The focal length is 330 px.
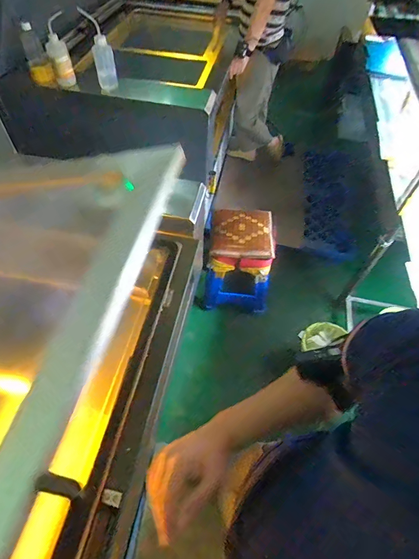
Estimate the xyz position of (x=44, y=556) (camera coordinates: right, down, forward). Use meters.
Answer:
(-0.150, 0.250, 0.296)

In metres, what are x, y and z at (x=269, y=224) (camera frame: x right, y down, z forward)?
(0.309, -0.280, 1.677)

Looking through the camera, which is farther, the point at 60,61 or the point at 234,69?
the point at 234,69

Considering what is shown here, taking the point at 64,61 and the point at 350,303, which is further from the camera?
the point at 350,303

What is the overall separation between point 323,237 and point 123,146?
1.274 meters

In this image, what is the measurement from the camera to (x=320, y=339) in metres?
1.682

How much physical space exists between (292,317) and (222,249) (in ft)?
2.593

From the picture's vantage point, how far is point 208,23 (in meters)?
1.911

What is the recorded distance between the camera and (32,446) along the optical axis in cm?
36.3

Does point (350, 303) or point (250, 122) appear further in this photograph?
point (250, 122)

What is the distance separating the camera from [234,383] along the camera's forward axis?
1.692m

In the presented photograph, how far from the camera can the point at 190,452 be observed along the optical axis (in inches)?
17.02

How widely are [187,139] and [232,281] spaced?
0.767m

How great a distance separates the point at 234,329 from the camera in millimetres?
2024

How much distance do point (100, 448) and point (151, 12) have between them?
2554 mm

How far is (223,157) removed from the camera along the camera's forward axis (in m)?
2.716

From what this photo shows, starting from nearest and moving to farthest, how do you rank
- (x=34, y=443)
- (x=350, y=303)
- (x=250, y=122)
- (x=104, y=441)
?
1. (x=34, y=443)
2. (x=104, y=441)
3. (x=350, y=303)
4. (x=250, y=122)

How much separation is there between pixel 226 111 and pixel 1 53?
142.0 centimetres

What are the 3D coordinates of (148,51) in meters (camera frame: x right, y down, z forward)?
(-0.422, -1.579, 2.260)

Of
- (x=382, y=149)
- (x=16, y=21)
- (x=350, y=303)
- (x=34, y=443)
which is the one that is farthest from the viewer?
(x=350, y=303)

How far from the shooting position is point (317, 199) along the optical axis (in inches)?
74.61

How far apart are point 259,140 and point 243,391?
6.140 feet

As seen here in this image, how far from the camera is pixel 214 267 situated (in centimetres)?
173.5
